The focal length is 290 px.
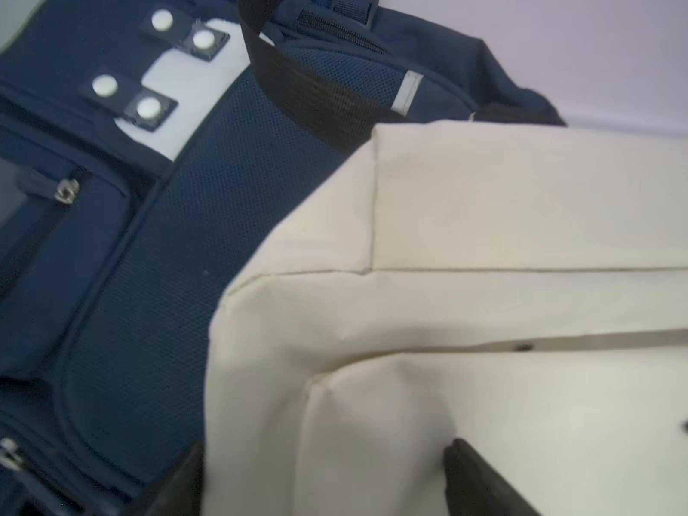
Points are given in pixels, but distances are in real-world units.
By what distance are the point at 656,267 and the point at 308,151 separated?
138 millimetres

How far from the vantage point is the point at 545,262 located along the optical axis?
0.326 feet

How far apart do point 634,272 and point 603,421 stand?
4.6 cm

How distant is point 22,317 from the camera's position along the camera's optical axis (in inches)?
4.52

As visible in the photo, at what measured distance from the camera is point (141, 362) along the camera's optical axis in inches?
4.41

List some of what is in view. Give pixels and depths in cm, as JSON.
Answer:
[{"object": "navy bag", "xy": [45, 222], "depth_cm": 12.8}]

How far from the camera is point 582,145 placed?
11.7 cm

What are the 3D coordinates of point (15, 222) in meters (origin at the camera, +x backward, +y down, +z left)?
(-0.125, -0.016, 0.156)

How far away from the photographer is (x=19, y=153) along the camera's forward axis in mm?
138

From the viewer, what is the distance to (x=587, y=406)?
0.320 feet

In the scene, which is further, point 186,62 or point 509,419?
point 186,62

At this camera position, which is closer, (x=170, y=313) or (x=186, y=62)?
(x=170, y=313)

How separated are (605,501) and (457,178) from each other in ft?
0.358

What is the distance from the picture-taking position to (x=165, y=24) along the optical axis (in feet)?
0.554

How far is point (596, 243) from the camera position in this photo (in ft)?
0.337

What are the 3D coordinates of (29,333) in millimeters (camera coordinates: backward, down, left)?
(-113, 30, 135)

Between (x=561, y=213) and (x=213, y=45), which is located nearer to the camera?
(x=561, y=213)

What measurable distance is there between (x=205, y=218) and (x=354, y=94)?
8.8cm
